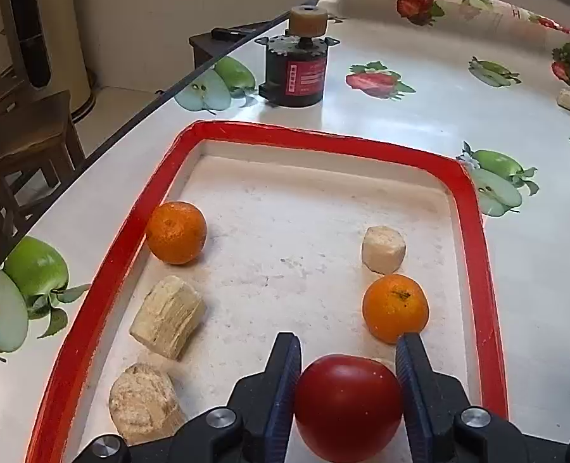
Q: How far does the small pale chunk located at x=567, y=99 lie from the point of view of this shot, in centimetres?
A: approximately 39.6 centimetres
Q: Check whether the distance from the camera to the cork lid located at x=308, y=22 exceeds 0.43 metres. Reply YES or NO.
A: NO
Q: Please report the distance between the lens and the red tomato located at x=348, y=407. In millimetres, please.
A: approximately 94 millimetres
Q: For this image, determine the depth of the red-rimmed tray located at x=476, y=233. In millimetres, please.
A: approximately 220 millimetres
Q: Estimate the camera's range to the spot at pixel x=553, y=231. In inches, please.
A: approximately 10.1 inches
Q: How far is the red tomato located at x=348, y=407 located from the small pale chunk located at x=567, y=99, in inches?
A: approximately 20.3 inches
